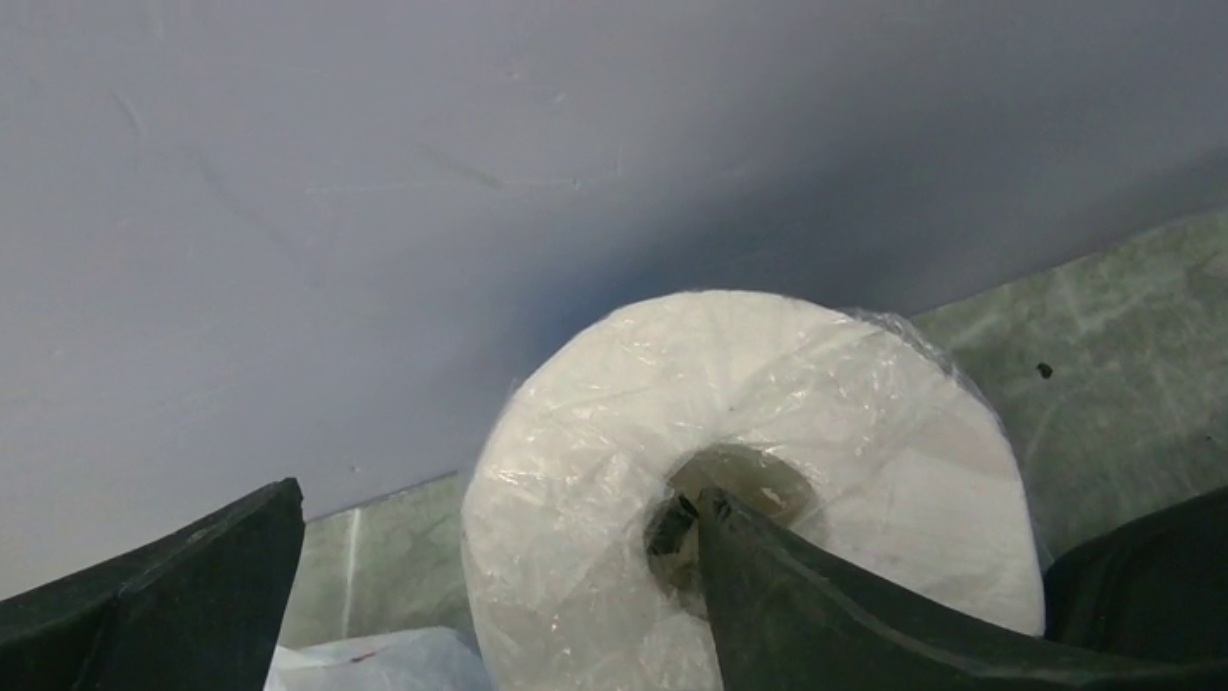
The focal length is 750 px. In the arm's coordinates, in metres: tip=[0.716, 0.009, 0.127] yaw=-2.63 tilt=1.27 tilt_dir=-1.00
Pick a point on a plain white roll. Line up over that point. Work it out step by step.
Plain white roll: at (730, 370)
Going straight down, the gripper lands at: (495, 504)
Gap right in the picture: about 0.049 m
Gap up in the picture: about 0.025 m
Picture right, in the arm's axes = (cos(yaw), sin(yaw)) = (cos(-2.63), sin(-2.63)) = (-0.872, -0.490)
Picture up, in the arm's axes = (-sin(yaw), cos(yaw)) = (0.490, -0.872)
Move = gap right * picture right + gap up * picture up = 0.049 * (-0.872, -0.490) + 0.025 * (0.490, -0.872) = (-0.030, -0.046) m
Goal = tip + move = (0.716, 0.009) + (-0.030, -0.046) = (0.686, -0.037) m
Length of the move = sqrt((-0.030)^2 + (-0.046)^2) = 0.055 m
Already lined up (within 0.02 m)? 0.055 >= 0.02, so no
